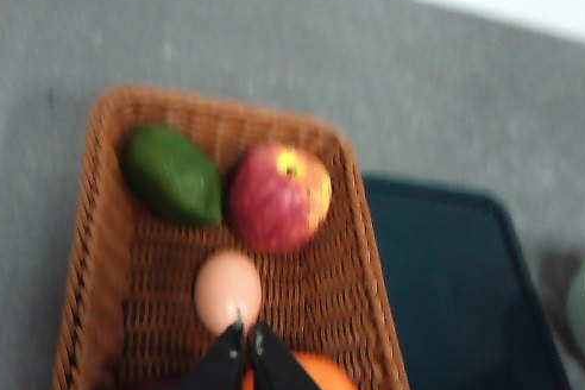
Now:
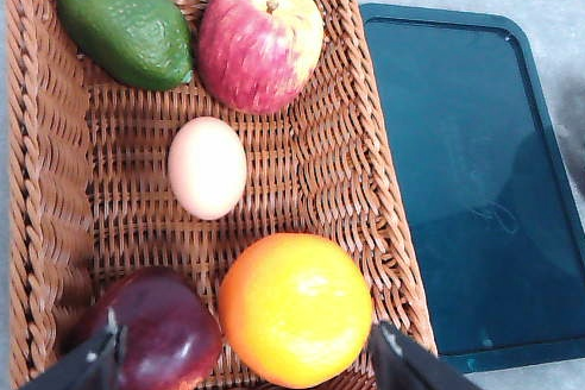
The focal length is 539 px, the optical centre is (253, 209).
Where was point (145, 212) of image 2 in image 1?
[170, 327]
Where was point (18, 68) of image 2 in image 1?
[87, 200]
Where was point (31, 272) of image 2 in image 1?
[74, 365]
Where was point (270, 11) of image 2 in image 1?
[289, 173]
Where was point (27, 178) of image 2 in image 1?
[82, 286]
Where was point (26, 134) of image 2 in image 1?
[86, 251]
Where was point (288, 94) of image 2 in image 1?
[300, 239]
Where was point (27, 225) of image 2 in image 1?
[76, 324]
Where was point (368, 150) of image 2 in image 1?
[367, 290]
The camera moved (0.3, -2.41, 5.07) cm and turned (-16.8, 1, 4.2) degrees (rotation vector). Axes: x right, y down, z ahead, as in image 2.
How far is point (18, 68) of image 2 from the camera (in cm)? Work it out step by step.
In image 1: (87, 200)
Lens distortion: small
Corrected for the turn = (87, 200) rotated by (16.8, -1, -4.2) degrees = (62, 50)
Shift in x = 62 - 18 = 44 px
Pixels from centre = 62 - 253 = -191 px
Depth = (focal length · move right - pixels from centre · move ahead) / shift = (539 · 0.3 - (-191) · 5.07) / 44 = (161.7 - (-968.37)) / 44 = 1130.07 / 44 = 25.7 cm
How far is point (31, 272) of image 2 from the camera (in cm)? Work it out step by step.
In image 1: (74, 365)
Lens distortion: small
Corrected for the turn = (74, 365) rotated by (16.8, -1, -4.2) degrees = (77, 216)
Shift in y = 216 - 272 = -56 px
Pixels from centre = 216 - 209 = 7 px
Depth = (focal length · move down - pixels from centre · move ahead) / shift = (539 · (-2.41) - 7 · 5.07) / (-56) = (-1298.99 - 35.49) / (-56) = -1334.48 / (-56) = 23.8 cm
